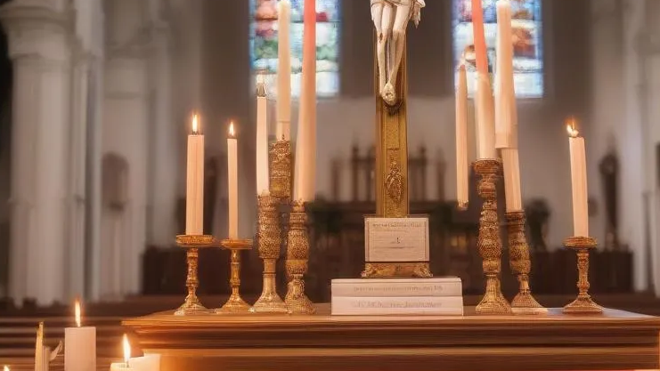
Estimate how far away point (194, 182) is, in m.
2.492
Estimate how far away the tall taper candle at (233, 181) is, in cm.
263.3
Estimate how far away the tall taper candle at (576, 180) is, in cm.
235.7
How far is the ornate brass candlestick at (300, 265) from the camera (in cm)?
247.7
